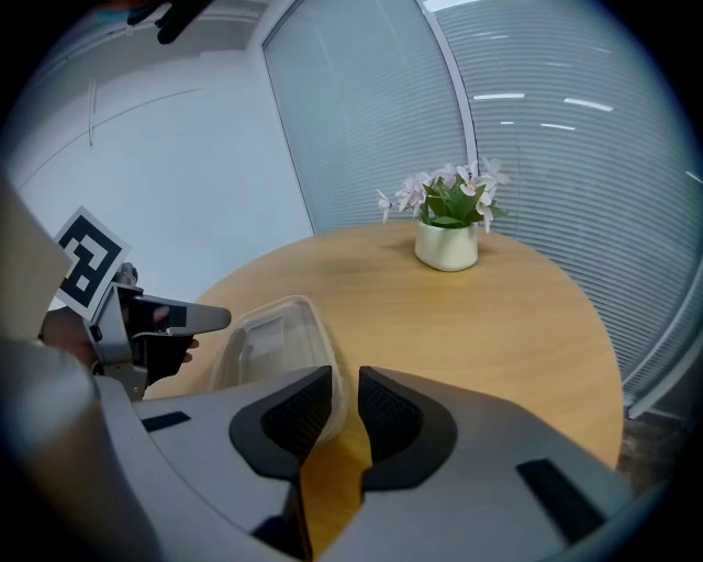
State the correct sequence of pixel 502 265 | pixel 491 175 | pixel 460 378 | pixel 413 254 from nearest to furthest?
pixel 460 378 → pixel 491 175 → pixel 502 265 → pixel 413 254

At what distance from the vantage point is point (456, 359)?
0.459 feet

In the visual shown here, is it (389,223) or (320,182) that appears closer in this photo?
(389,223)

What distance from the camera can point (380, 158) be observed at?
0.635 meters

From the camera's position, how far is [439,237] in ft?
0.851

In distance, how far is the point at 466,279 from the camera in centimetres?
24.3

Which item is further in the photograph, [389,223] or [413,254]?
[389,223]

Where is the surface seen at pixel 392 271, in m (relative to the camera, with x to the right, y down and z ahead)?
(0.081, -0.021, 0.318)

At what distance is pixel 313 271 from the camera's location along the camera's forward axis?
401 mm

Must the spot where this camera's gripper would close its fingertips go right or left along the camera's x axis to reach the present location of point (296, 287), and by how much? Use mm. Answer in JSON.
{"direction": "left", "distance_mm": 113}

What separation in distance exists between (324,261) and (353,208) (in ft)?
1.878

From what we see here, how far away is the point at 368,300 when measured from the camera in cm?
25.7

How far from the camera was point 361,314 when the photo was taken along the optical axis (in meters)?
0.232

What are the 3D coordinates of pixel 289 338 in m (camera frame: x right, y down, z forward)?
(-0.078, 0.071, 0.195)

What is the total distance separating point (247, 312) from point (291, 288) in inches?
4.11

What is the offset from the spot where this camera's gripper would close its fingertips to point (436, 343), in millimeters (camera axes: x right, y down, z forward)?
(100, 13, 57)

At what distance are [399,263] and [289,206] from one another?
1.029 m

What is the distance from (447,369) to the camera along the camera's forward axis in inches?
5.29

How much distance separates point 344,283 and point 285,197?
1037 millimetres

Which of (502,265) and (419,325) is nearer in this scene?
(419,325)

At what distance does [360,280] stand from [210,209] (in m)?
1.124

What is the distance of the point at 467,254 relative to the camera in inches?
10.05

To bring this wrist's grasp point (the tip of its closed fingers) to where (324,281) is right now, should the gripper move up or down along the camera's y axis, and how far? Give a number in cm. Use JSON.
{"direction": "up", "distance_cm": 5.4}

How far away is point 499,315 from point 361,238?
0.456 metres

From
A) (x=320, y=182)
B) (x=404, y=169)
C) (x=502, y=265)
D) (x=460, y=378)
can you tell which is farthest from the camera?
(x=320, y=182)

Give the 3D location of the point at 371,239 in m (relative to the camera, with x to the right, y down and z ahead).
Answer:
(0.066, -0.137, 0.522)

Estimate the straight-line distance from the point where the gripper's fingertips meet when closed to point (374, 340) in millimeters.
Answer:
89
